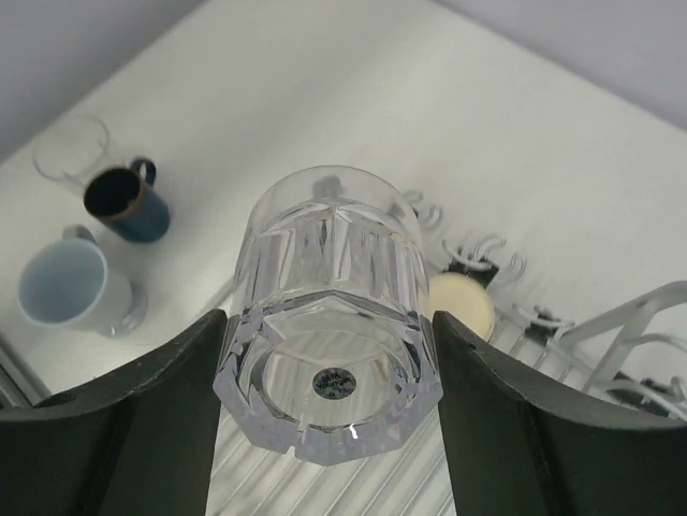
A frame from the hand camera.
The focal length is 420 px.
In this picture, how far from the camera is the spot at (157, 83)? 58.8 cm
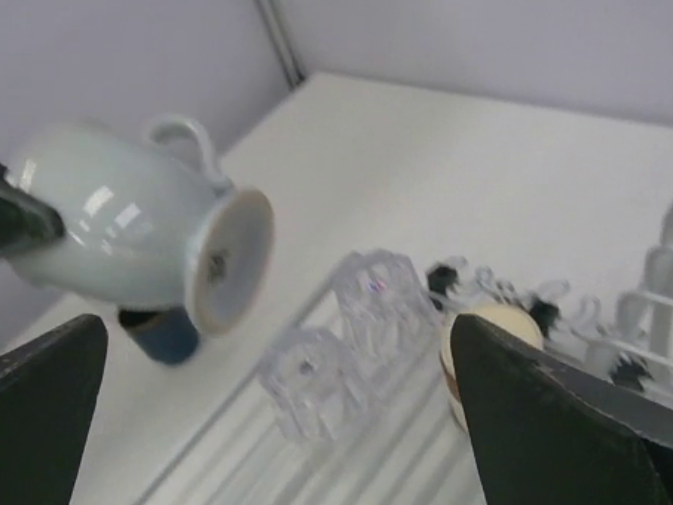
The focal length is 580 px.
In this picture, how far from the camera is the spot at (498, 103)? 77.6 cm
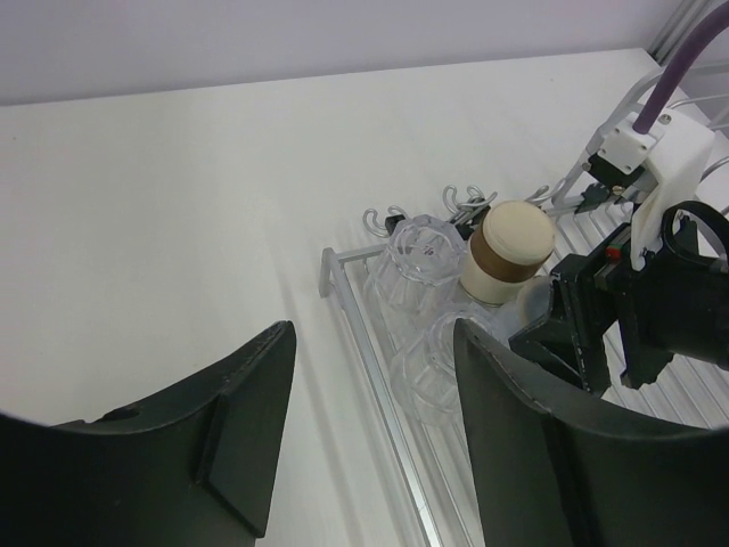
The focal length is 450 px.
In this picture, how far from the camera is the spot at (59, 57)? 53.5 cm
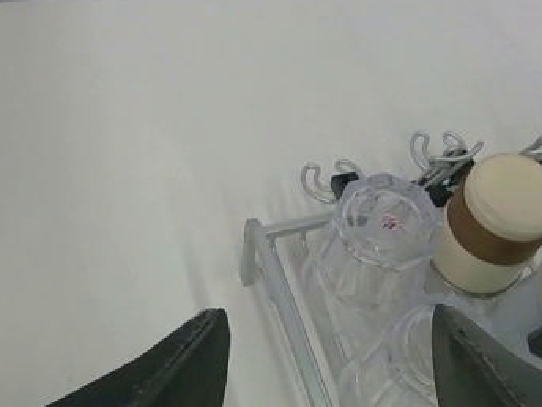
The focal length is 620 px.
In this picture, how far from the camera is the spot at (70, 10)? 64.2 cm
